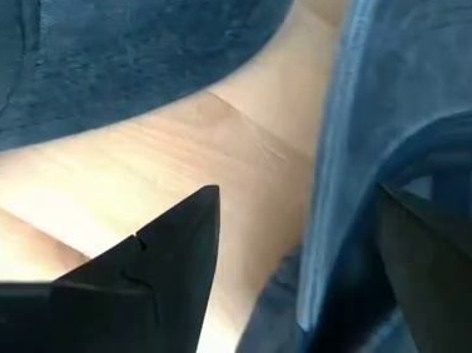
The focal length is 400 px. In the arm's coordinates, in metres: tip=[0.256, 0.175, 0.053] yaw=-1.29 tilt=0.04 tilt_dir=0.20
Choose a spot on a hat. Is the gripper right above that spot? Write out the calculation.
Hat: pixel (51, 14)
Where the gripper would land: (281, 126)
Gap right in the picture ≈ -0.070 m
Gap up in the picture ≈ 0.047 m
Picture right, in the arm's axes = (cos(yaw), sin(yaw)) = (cos(-1.29), sin(-1.29)) = (0.277, -0.961)
Picture up, in the arm's axes = (-sin(yaw), cos(yaw)) = (0.961, 0.277)
Move = gap right × picture right + gap up × picture up = -0.070 × (0.277, -0.961) + 0.047 × (0.961, 0.277) = (0.026, 0.080) m
New position = tip + move = (0.256, 0.175) + (0.026, 0.080) = (0.282, 0.255) m
Length of the move = √(0.026² + 0.080²) = 0.084 m
Lined up (within 0.02 m)? 0.084 ≥ 0.02, so no
